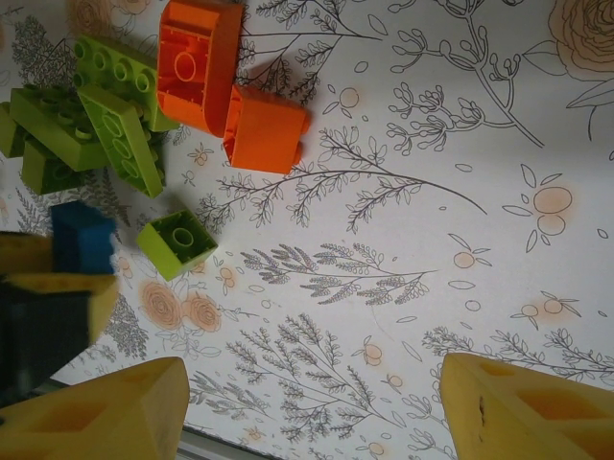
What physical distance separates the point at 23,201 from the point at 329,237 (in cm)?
28.4

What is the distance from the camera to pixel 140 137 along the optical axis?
19.5 cm

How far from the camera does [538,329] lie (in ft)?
0.534

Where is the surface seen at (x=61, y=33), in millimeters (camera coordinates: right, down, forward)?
(-158, -125, 236)

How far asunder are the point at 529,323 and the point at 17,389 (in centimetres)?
24.5

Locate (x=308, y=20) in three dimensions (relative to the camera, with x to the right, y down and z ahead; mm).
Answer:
(-1, -93, 166)

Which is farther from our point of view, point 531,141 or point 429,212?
point 429,212

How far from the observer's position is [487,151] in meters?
0.151

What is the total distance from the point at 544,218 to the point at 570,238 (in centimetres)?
1.2

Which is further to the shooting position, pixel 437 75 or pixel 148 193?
pixel 148 193

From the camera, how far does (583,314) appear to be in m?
0.153

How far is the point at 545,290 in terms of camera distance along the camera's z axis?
157 mm

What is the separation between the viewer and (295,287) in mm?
215

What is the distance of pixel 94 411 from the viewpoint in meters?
0.070

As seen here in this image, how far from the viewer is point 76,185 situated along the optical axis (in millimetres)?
270

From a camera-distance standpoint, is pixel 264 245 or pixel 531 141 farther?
pixel 264 245

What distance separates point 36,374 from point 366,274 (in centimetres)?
17.3

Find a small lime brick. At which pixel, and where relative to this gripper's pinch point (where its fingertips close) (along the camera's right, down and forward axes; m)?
(176, 242), offset (-0.078, -0.028, 0.122)
